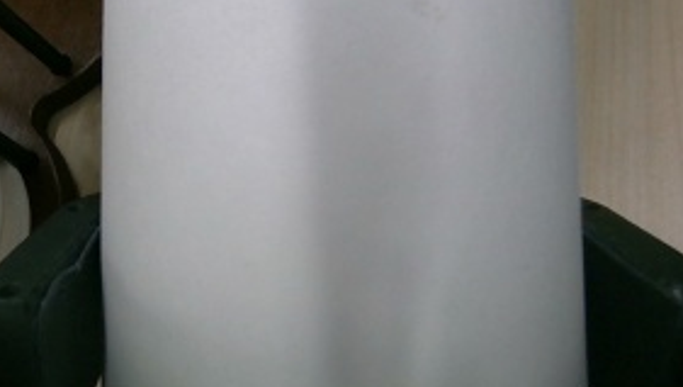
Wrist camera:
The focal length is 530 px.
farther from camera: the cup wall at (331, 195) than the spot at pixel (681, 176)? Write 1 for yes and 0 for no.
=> 0
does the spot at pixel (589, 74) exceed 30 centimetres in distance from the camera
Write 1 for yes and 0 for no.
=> 0
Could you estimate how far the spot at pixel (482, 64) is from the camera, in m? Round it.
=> 0.06
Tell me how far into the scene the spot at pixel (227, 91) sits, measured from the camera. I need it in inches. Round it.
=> 2
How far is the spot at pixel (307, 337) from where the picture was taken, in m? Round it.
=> 0.06
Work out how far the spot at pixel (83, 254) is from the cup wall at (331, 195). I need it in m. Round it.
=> 0.04
